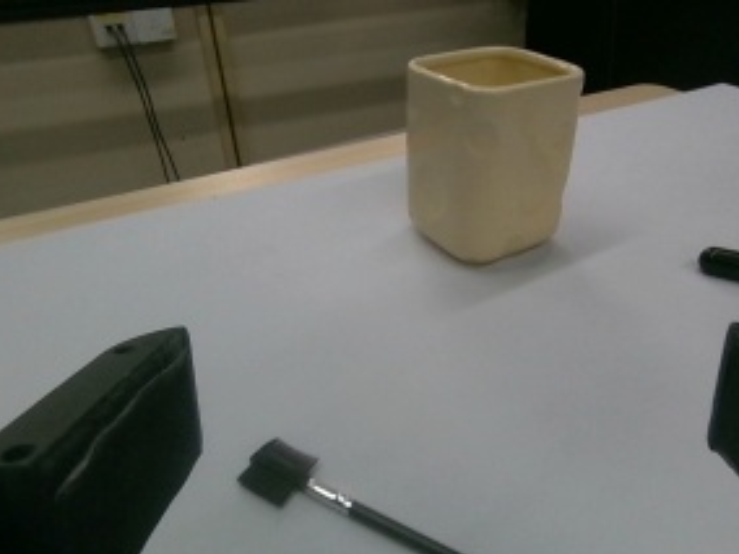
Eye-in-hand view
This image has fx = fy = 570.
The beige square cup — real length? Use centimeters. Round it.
14 centimeters or so.

